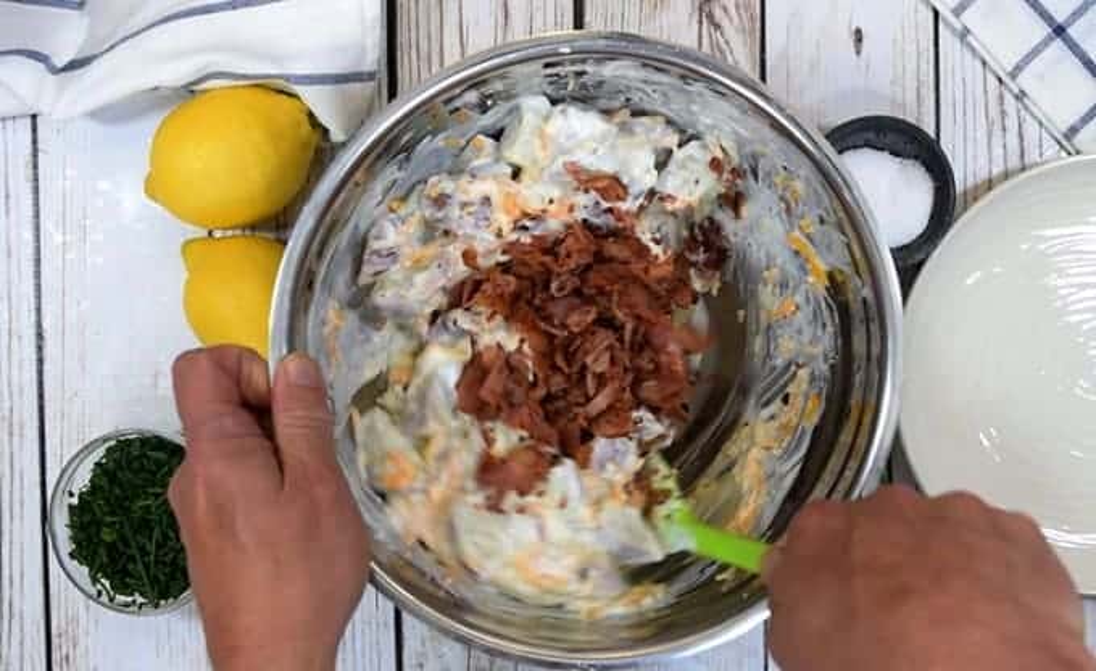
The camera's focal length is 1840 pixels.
Q: Would you mind estimating how wide the stainless steel mixing bowl seen at (851, 366) is, in centimetres? Answer in JSON.
A: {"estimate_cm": 29}
Q: Along whichever side is longest, how long is the black bowl with salt seen at (900, 184), in centimetres? Answer in JSON.
A: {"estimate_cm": 8}
Q: How wide is the lemon seen at (231, 157), so I know how far to open the claw, in centimetres? Answer in JSON.
A: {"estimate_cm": 7}
Q: how long is the small glass bowl of chives seen at (121, 523)
(in centimetres) Answer in JSON.
A: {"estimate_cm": 9}
Q: Please tell me the depth of the black bowl with salt seen at (900, 184) as seen from the camera. (in centimetres) Answer in JSON.
A: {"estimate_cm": 95}
